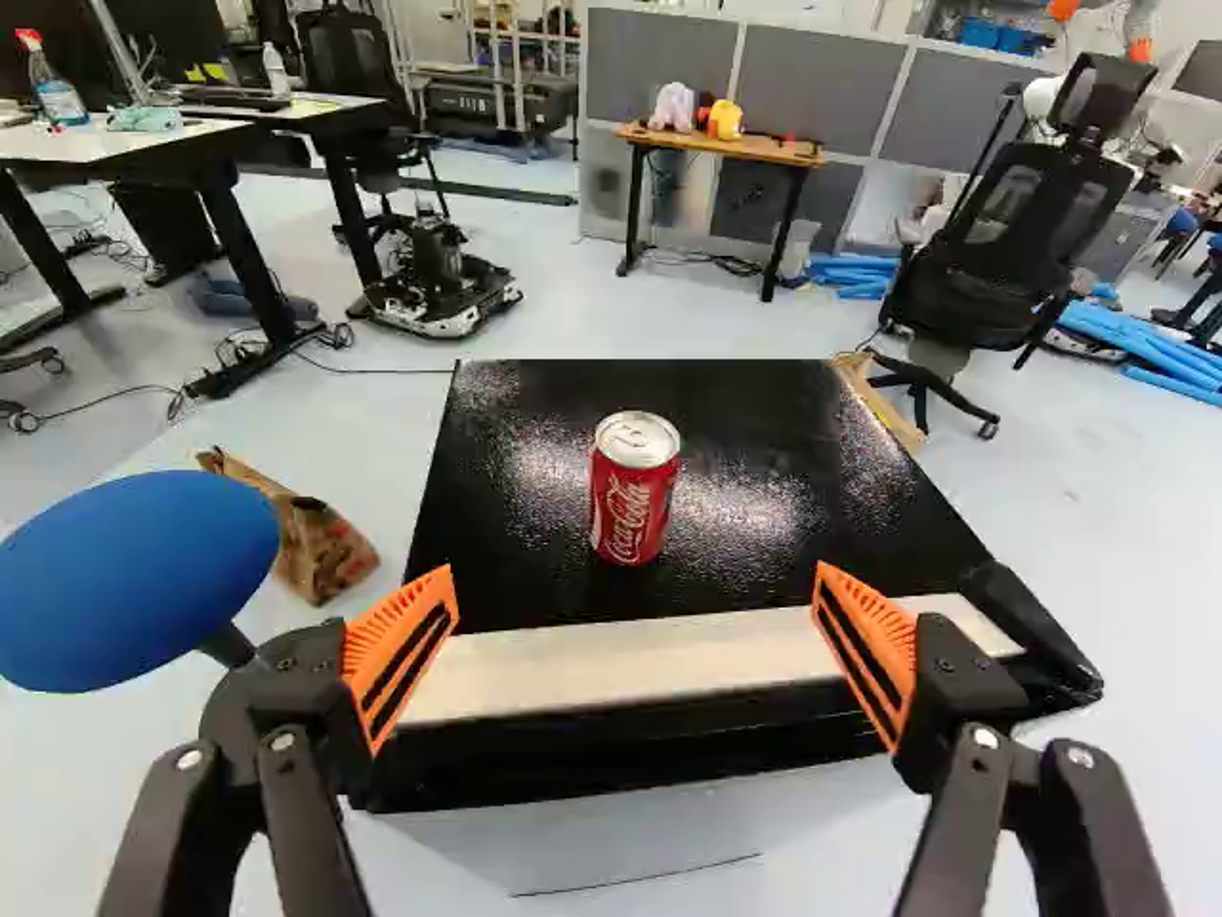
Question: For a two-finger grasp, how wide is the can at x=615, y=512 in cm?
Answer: 6

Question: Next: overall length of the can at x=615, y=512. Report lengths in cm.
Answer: 11

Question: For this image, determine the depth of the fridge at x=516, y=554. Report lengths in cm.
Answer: 34

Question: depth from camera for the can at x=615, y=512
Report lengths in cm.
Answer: 30

